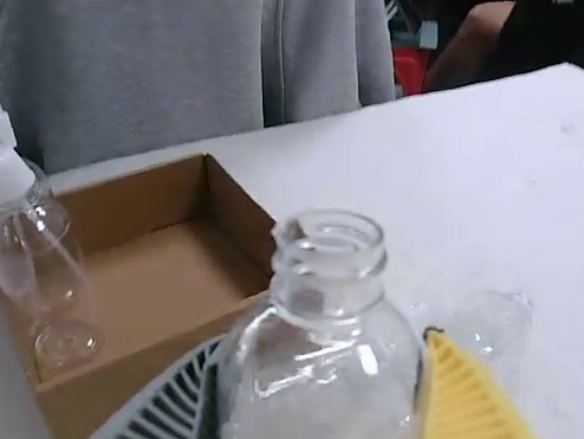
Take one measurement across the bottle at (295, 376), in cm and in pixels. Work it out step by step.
Actual span ≈ 4.2 cm
Edge pixels: (217, 375), (420, 380)
Span in the image = sqrt((420 - 217)^2 + (380 - 375)^2) = 203 px
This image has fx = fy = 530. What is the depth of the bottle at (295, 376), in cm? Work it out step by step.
Distance from the camera = focal length * actual span / span in the image = 530 * 4.2 / 203 = 11.0 cm
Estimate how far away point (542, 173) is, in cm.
54.4
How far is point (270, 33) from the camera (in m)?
0.481
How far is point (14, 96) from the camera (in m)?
0.398
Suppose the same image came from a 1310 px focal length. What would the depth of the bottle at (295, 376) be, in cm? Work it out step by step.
Distance from the camera = focal length * actual span / span in the image = 1310 * 4.2 / 203 = 27.1 cm
